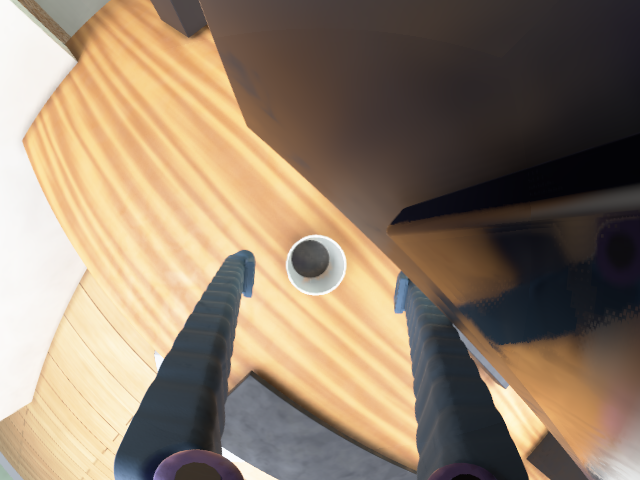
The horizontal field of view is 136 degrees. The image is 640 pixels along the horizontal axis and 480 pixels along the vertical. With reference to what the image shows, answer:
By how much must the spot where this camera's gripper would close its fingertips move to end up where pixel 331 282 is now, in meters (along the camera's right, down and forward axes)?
(0.008, 0.008, 0.040)

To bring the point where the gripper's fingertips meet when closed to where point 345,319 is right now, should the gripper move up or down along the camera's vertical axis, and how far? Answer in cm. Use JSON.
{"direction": "down", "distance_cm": 9.0}

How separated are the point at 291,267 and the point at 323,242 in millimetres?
59

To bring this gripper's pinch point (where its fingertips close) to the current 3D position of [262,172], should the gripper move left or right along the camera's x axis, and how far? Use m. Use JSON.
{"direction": "left", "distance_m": 0.102}

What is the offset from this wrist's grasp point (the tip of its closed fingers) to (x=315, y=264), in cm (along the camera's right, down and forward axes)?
(-1.4, -0.6, 13.6)

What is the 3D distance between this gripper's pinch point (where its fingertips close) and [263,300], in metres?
0.17

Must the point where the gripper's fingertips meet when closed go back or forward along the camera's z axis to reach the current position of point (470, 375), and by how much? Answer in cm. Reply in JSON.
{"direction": "back", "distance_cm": 21.3}

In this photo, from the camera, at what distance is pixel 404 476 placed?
419 mm

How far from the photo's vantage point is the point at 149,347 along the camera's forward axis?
1117 mm

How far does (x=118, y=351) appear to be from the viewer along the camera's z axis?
1096mm

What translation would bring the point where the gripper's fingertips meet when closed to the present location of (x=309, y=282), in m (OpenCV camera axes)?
(-0.021, 0.016, 0.088)

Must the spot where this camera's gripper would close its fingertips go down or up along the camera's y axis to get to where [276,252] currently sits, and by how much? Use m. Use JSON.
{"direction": "up", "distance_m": 0.025}

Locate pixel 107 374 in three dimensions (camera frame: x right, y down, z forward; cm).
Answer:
(-123.5, 78.2, 108.2)

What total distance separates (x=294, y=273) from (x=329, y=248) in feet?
0.21

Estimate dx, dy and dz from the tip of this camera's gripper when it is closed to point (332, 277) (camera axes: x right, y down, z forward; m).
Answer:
(0.010, 0.005, 0.057)

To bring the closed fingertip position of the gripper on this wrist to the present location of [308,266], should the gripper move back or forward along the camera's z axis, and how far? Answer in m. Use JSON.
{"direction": "forward", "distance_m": 0.135}

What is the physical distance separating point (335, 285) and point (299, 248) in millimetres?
138

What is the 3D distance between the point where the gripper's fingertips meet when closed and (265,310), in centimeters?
17.8

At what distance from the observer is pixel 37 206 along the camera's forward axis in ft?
1.84

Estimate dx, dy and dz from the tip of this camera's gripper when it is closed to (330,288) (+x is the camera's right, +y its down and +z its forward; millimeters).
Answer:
(6, 12, 15)
